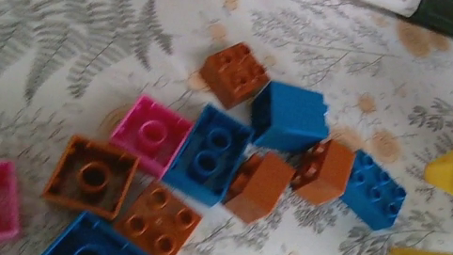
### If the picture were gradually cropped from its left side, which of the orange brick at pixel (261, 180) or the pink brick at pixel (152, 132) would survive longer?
the orange brick

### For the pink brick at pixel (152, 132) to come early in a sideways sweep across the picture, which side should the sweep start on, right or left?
left

